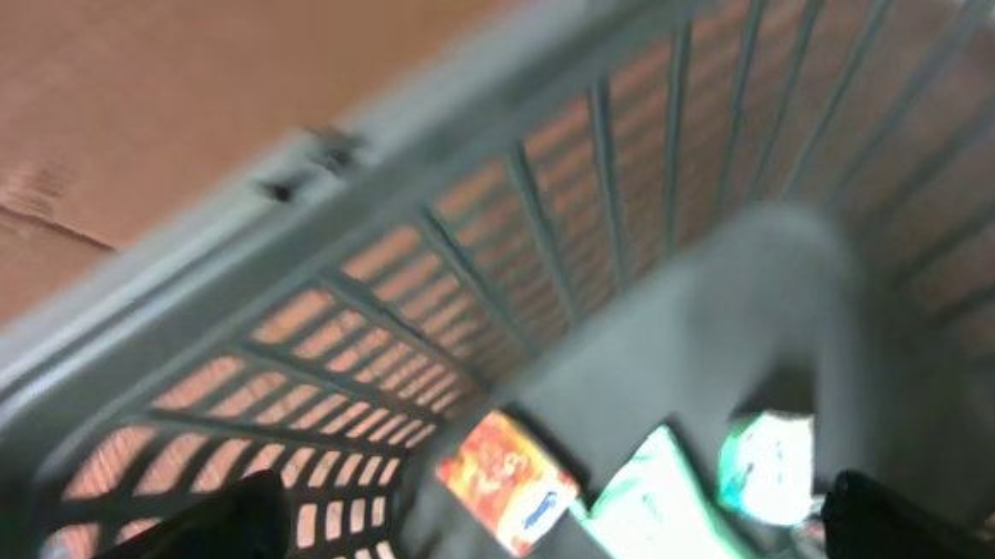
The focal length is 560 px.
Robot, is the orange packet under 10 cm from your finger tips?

No.

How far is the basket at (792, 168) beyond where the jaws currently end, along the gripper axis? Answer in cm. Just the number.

27.6

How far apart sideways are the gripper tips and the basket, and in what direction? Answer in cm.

right by 14.9

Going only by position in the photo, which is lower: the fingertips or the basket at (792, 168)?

The fingertips.

